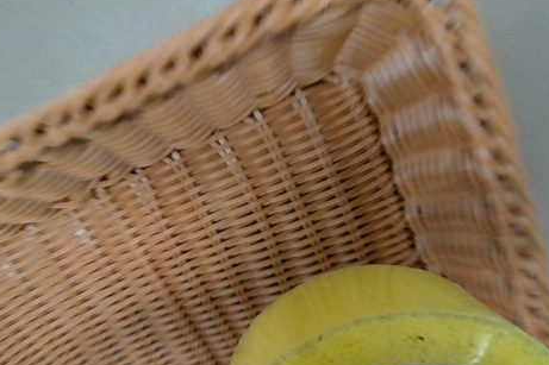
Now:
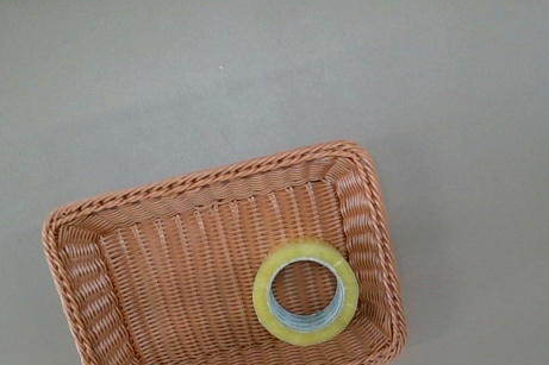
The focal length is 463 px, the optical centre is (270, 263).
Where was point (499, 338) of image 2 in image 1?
out of view
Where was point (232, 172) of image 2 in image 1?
[78, 115]
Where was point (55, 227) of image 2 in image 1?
out of view
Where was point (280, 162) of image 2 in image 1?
[199, 55]
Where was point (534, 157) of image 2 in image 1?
out of view
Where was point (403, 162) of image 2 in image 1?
out of view
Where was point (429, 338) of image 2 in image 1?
out of view
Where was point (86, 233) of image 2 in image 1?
out of view
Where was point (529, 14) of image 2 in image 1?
out of view
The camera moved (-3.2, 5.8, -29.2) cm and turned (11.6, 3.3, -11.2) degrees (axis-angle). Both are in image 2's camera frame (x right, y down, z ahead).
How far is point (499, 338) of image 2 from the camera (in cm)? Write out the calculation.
Same point in image 1: out of view, so can't triangulate
Estimated depth ~ 56.5 cm
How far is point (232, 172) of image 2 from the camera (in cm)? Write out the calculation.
Same point in image 1: (78, 115)
Lens distortion: small
Corrected for the turn = (78, 115) rotated by (-11.6, -3.3, 11.2) degrees = (80, 175)
Parallax in x = 80 - 232 = -152 px
Pixels from centre = 80 - 270 = -190 px
Depth = (focal length * move right - pixels from centre * move ahead) / parallax = (463 * (-3.2) - (-190) * (-29.2)) / (-152) = (-1481.6 - 5548) / (-152) = -7029.6 / (-152) = 46.2 cm
